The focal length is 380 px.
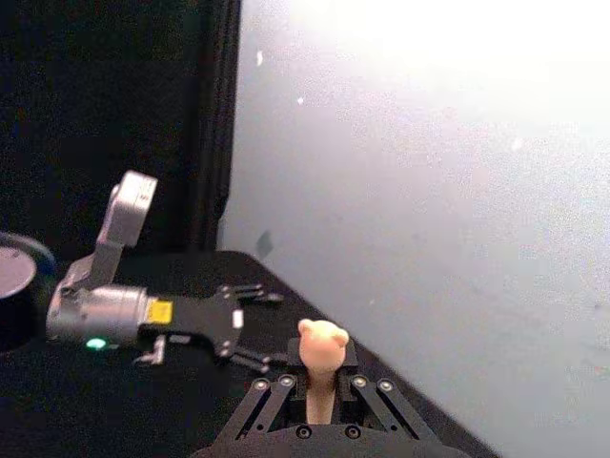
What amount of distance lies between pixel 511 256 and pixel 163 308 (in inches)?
15.39

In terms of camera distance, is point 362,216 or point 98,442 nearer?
point 98,442

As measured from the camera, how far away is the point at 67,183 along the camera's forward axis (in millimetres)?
864

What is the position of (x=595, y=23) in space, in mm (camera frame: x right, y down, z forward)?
(287, -202, 366)

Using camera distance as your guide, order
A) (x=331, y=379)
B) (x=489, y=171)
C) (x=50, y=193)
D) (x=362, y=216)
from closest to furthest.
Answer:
(x=331, y=379)
(x=489, y=171)
(x=362, y=216)
(x=50, y=193)

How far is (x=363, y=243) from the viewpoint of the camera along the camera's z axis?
623mm

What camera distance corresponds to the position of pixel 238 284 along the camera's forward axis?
752mm

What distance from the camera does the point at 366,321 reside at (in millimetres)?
624

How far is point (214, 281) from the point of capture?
2.440ft

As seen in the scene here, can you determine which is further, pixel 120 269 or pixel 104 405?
pixel 120 269

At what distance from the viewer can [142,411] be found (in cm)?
41.9

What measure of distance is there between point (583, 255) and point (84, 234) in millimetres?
981

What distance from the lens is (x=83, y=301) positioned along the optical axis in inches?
13.00

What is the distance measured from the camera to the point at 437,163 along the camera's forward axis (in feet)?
1.667

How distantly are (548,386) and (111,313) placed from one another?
18.22 inches

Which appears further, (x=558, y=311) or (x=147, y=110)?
(x=147, y=110)

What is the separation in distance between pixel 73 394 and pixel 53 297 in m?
0.168

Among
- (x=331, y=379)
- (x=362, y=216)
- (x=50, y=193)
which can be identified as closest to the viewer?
(x=331, y=379)

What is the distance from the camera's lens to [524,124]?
0.419 metres

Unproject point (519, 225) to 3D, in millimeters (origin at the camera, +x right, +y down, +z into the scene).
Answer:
(250, -4, 429)

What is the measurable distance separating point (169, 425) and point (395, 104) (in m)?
0.515

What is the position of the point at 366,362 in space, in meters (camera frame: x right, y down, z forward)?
(0.098, 0.205, 0.577)

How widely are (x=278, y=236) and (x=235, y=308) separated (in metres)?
0.426
